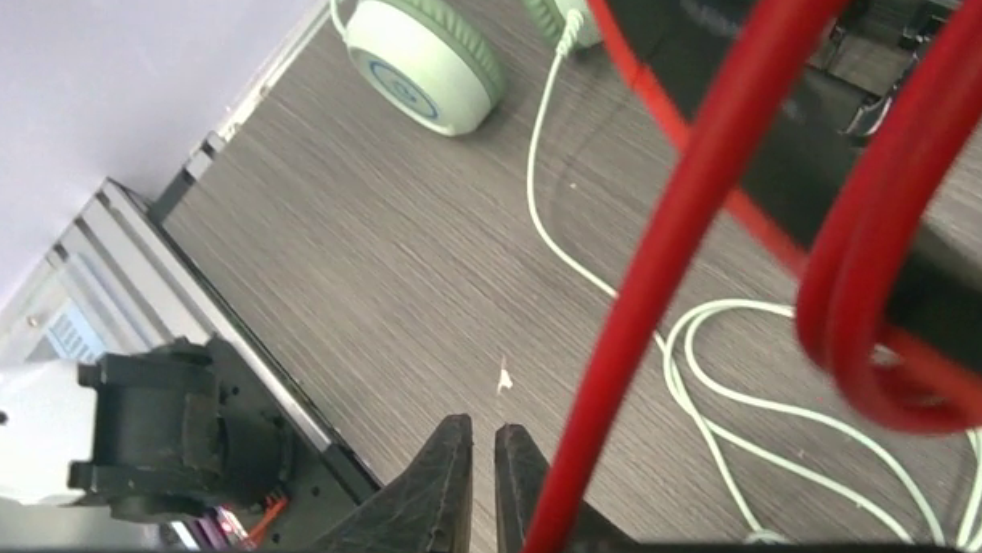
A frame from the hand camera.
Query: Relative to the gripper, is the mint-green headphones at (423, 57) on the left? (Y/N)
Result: Y.
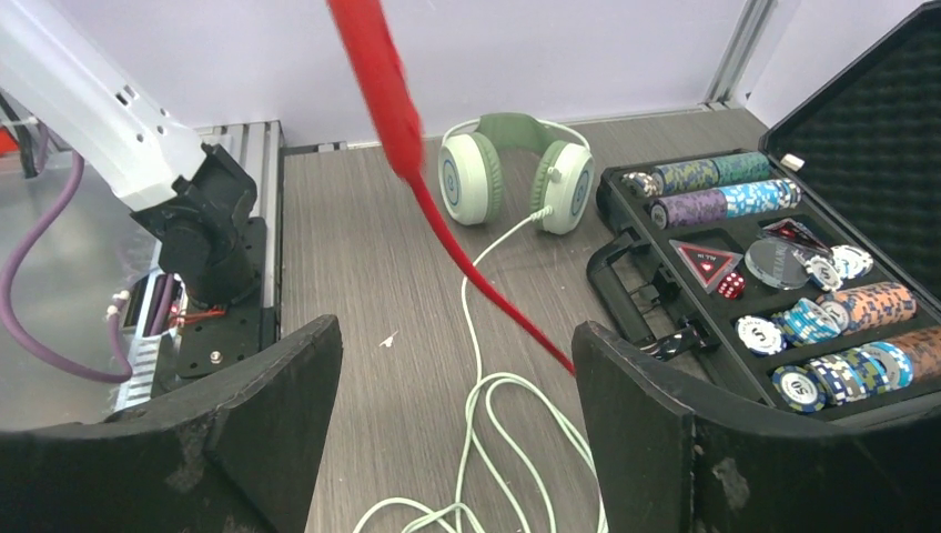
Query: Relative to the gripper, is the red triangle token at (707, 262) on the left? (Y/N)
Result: N.
